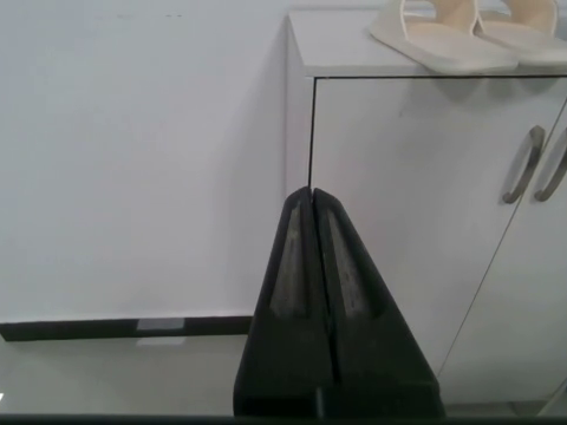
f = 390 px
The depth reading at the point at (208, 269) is 61.3 centimetres.
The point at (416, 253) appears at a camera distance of 35.1 centimetres.
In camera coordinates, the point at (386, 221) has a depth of 32.1 centimetres.
